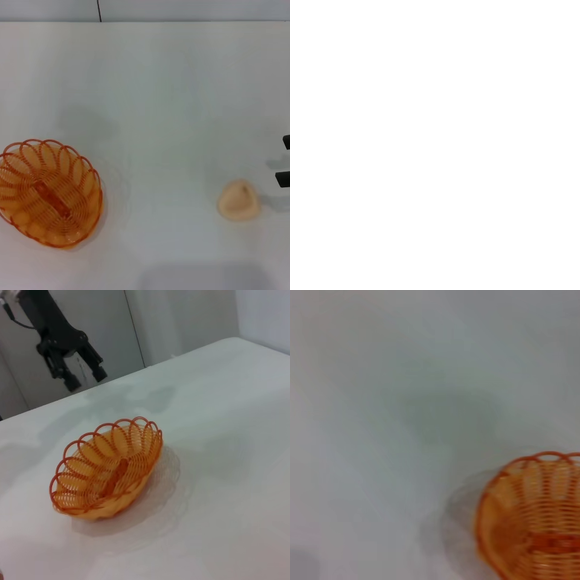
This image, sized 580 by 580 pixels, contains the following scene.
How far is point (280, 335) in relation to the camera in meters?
0.75

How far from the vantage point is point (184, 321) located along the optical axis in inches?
48.73

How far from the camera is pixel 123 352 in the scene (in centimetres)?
204.0

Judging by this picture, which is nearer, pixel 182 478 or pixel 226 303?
pixel 182 478

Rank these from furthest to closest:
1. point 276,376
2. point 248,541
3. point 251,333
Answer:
point 251,333 → point 276,376 → point 248,541

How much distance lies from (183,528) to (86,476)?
165mm

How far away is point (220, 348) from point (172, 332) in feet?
2.00

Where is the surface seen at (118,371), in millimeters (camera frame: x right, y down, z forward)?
(-153, -363, 2090)

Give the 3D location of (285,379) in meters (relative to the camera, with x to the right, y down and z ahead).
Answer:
(0.244, -0.096, 0.635)

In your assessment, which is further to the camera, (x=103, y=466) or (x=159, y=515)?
(x=103, y=466)

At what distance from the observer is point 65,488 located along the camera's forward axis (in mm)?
474

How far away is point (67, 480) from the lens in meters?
0.49

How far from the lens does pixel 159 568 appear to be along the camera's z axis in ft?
1.19

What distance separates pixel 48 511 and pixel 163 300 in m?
1.10

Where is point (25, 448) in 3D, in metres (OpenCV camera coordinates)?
(-0.201, 0.023, 0.624)

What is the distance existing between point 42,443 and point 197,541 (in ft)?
1.15

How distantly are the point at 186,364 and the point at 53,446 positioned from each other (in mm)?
342

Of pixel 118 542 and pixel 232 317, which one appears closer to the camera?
pixel 118 542

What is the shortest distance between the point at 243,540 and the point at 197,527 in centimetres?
5.1

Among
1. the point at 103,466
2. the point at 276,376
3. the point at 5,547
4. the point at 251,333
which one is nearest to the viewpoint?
the point at 5,547

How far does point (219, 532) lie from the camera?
0.39 meters

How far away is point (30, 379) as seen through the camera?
201.2 cm

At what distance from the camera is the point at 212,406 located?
609mm
